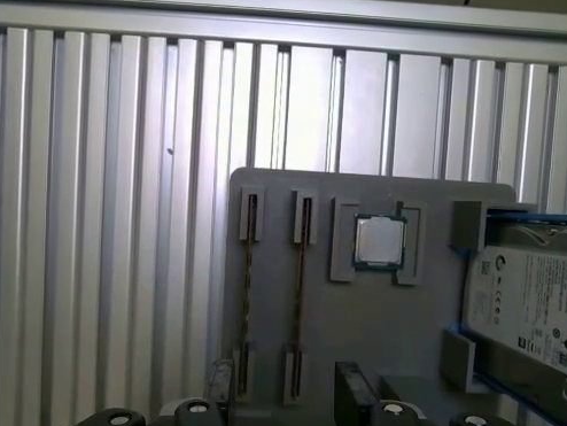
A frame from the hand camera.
What's the camera depth reading for pixel [217, 2]? Tell me briefly.

Approximately 31.9 centimeters.

What's the distance to pixel [5, 285] from the camera position? Tell me briefly.

Roughly 30.9 centimeters from the viewpoint.

Please report the distance between the lens and pixel [284, 88]. Tell me briefly.

Roughly 32.8 centimeters.

Give the depth of pixel [363, 330] relative to the camera. Tell me briefly.

Roughly 32.5 centimeters from the viewpoint.

Is pixel [228, 340] more than 20 centimeters from where the picture was taken? Yes or no?

Yes

